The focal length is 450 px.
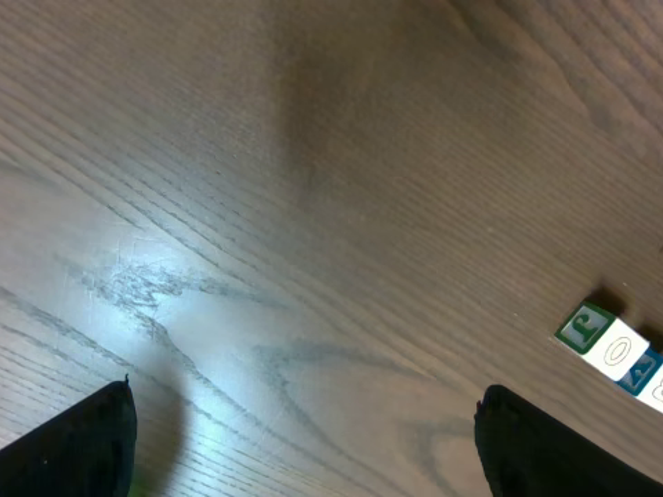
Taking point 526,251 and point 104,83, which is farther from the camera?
point 526,251

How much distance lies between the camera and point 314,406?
28.1 cm

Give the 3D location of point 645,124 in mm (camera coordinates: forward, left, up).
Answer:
(273, -185, 73)

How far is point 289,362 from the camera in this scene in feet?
0.891

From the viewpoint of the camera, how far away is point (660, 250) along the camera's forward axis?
0.293 meters

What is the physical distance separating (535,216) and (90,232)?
10.09 inches

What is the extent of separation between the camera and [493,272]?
0.914ft

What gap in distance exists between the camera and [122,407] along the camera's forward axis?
0.087 m

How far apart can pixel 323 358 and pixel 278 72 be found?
0.166 meters

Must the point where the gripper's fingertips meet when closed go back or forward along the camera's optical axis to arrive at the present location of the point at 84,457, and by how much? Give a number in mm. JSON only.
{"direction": "back", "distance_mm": 22}

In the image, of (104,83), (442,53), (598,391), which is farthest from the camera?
(598,391)

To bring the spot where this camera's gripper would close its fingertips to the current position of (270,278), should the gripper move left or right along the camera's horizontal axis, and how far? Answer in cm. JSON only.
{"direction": "left", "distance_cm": 3.0}

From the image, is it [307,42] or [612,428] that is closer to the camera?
[307,42]

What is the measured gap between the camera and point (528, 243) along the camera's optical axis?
0.913 feet

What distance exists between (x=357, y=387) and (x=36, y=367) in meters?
0.190

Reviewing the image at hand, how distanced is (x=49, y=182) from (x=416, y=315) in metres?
0.220

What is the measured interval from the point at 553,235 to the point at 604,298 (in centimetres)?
5.9

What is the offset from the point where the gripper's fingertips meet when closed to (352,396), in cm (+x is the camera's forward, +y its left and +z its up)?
(18.9, -1.9, -6.0)

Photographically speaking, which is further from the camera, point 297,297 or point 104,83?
point 297,297

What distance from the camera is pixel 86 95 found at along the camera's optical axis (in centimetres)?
22.2

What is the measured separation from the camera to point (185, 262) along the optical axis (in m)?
0.249

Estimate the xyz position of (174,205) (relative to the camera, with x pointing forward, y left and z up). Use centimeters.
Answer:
(24.1, 8.6, 2.4)

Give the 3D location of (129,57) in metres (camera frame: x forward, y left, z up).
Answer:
(0.221, 0.103, 0.097)

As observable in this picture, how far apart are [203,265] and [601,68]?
0.252 m

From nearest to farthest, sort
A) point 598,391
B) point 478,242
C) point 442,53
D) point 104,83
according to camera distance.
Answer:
point 104,83
point 442,53
point 478,242
point 598,391

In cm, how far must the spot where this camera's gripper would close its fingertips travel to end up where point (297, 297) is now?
16.9

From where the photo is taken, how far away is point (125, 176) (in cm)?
23.3
